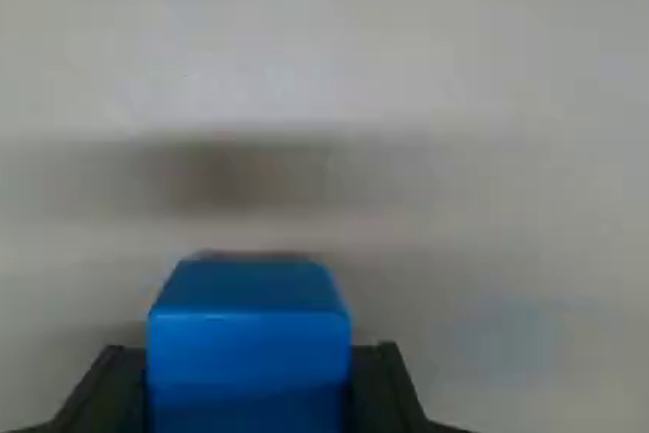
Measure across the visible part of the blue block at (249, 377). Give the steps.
Physical size ≈ 4.3 cm
Endpoints: (147, 377), (345, 377)
Size in pixels = 345 - 147 = 198 px
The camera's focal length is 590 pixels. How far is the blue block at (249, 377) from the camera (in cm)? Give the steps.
Distance from the camera = focal length * physical size / size in pixels = 590 * 4.3 / 198 = 12.8 cm
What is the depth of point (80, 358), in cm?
21.1
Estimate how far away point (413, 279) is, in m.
0.216
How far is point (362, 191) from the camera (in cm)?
21.1
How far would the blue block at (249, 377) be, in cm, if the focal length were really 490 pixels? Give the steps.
Distance from the camera = focal length * physical size / size in pixels = 490 * 4.3 / 198 = 10.6 cm
